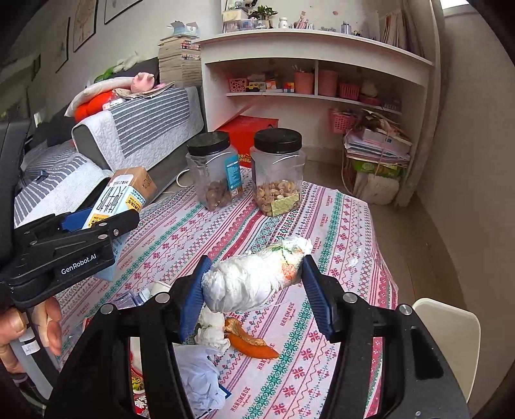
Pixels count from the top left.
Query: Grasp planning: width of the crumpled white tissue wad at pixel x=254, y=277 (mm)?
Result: I'd put it at 28 mm.
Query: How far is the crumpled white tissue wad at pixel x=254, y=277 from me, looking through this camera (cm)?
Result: The depth is 9.8 cm.
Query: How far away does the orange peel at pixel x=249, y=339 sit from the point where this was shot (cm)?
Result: About 21.5 cm.
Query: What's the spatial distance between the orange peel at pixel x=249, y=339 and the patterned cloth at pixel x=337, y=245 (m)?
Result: 0.227 m or so.
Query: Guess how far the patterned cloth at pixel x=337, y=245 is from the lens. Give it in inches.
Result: It's about 13.5 in away.
